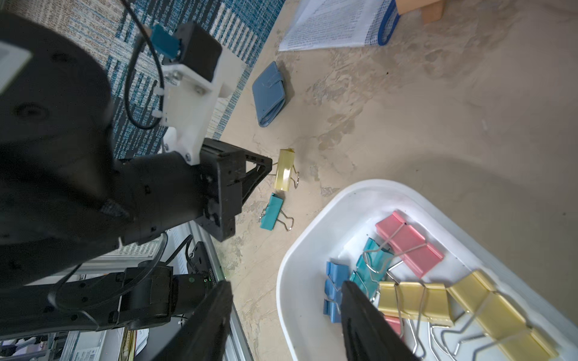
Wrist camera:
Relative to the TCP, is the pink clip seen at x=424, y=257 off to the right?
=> yes
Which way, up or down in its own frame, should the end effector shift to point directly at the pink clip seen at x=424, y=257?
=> down
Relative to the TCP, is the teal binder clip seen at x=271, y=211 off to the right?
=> no
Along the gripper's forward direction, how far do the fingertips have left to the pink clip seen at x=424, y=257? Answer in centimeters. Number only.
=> 6.4
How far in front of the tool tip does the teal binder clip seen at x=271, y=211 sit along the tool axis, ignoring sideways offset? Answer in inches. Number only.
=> 7.8
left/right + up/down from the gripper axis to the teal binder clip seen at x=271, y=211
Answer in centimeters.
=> 2.3 to the left and 9.5 down
